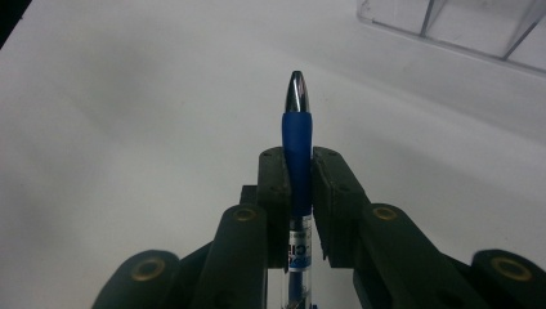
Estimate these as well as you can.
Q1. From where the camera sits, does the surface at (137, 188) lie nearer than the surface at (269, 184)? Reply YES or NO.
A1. NO.

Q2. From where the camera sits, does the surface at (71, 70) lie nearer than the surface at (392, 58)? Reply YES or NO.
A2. NO.

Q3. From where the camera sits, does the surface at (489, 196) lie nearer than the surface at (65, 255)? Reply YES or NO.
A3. YES.

